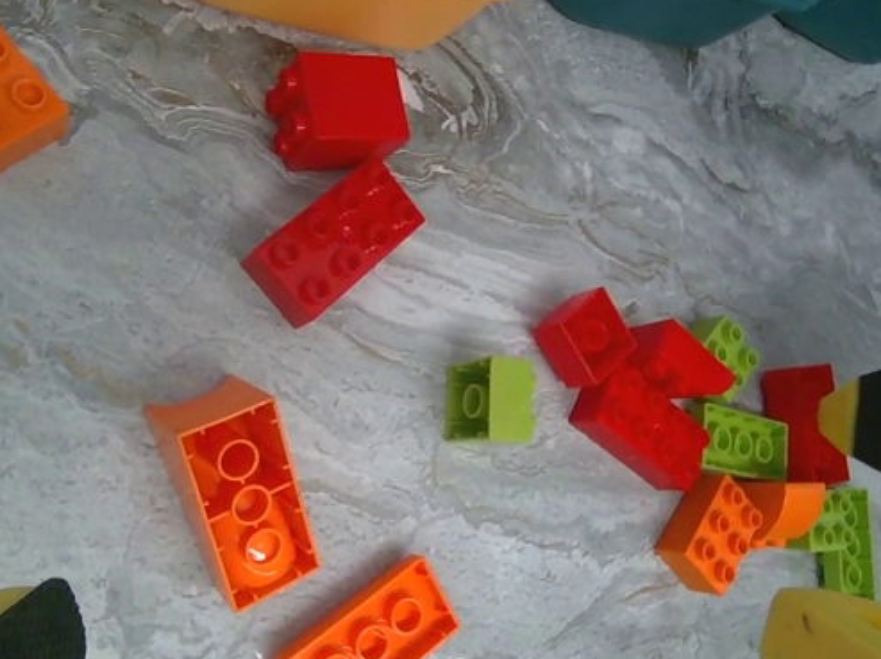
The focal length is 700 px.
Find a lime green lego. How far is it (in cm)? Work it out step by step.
Location: (490, 390)
Edge pixels: (489, 437), (492, 357)
Apparent size = √((492 - 489)² + (437 - 357)²) = 80 px
True size ≈ 3.0 cm
Depth = focal length · true size / apparent size = 700 · 3.0 / 80 = 26.2 cm
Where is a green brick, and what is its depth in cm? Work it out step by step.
Location: (721, 334)
Edge pixels: (713, 318), (743, 384)
Apparent size = √((743 - 713)² + (384 - 318)²) = 72 px
True size ≈ 3.6 cm
Depth = focal length · true size / apparent size = 700 · 3.6 / 72 = 35.0 cm
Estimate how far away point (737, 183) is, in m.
0.40
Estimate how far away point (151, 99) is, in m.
0.24
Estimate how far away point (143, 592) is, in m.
0.22
